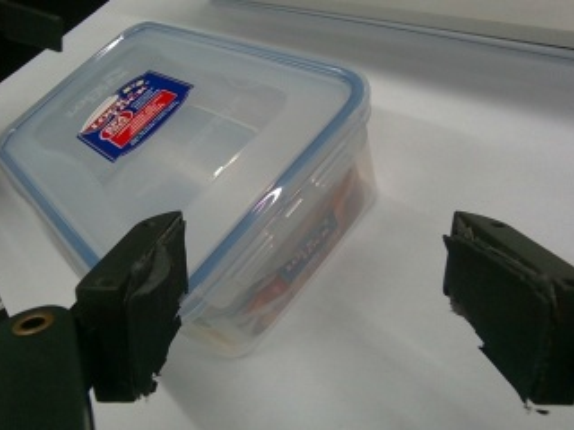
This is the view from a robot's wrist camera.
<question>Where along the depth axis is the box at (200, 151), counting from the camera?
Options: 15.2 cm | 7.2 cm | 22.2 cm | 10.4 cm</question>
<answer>15.2 cm</answer>
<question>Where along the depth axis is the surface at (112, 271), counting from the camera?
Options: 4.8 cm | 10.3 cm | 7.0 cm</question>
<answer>7.0 cm</answer>
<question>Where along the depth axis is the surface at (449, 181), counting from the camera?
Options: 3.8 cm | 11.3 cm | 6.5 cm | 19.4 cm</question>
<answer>19.4 cm</answer>
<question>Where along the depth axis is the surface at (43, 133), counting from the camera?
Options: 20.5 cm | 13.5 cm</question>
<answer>20.5 cm</answer>
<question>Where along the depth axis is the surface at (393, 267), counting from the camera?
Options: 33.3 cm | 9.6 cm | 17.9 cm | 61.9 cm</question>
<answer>17.9 cm</answer>
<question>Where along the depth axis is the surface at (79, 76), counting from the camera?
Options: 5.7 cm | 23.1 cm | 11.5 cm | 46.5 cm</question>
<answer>23.1 cm</answer>
